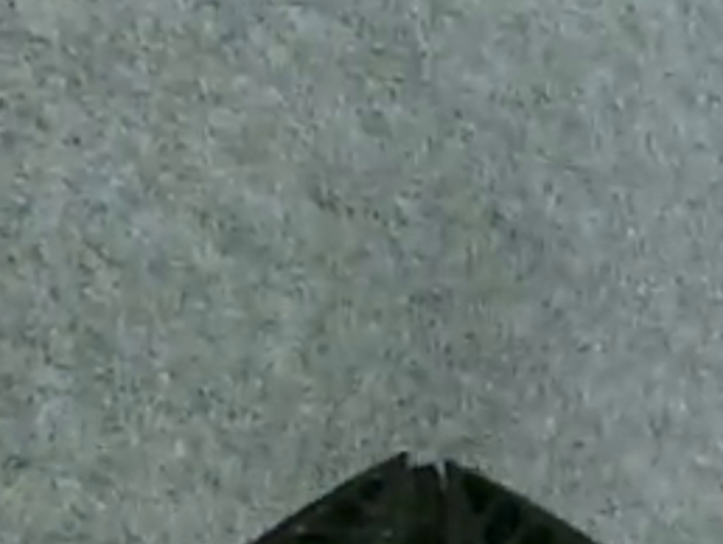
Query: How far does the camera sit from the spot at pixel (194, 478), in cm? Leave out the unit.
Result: 28.6
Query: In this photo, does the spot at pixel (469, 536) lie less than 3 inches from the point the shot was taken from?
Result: Nope
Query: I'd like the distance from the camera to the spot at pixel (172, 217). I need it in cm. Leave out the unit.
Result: 29.7
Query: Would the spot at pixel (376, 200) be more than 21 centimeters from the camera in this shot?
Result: Yep
